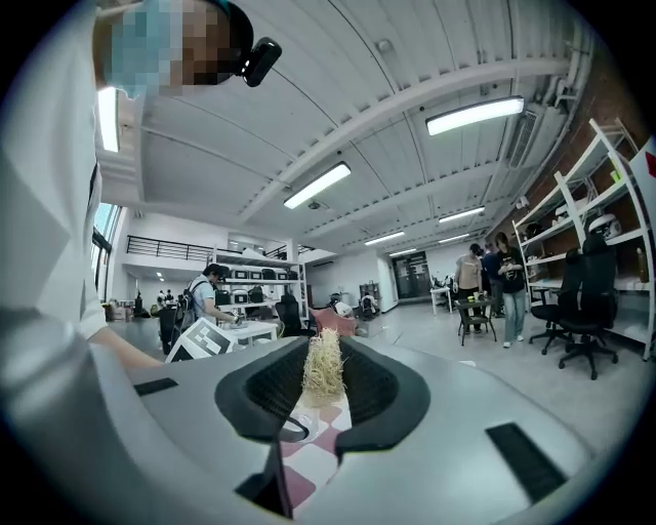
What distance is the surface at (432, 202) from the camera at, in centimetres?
Approximately 324.6 centimetres
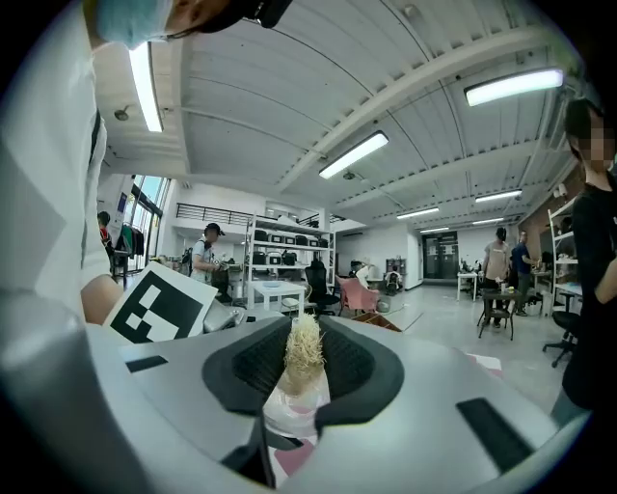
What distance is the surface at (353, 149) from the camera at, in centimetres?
Approximately 163.8 centimetres
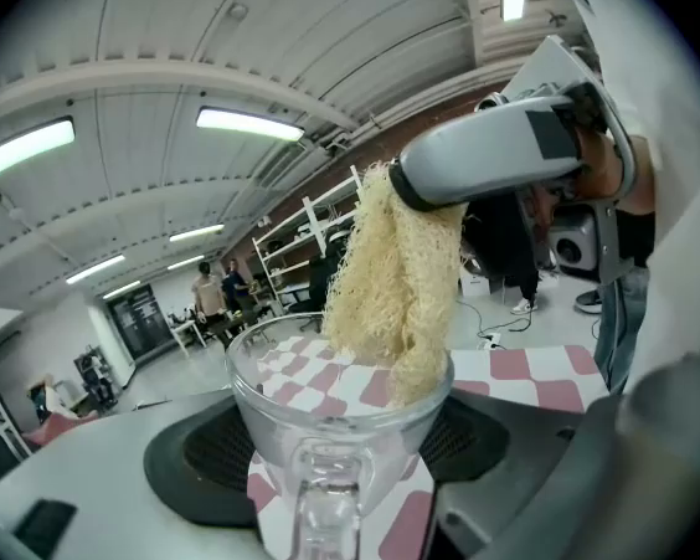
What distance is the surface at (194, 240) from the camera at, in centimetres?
Approximately 431.3 centimetres
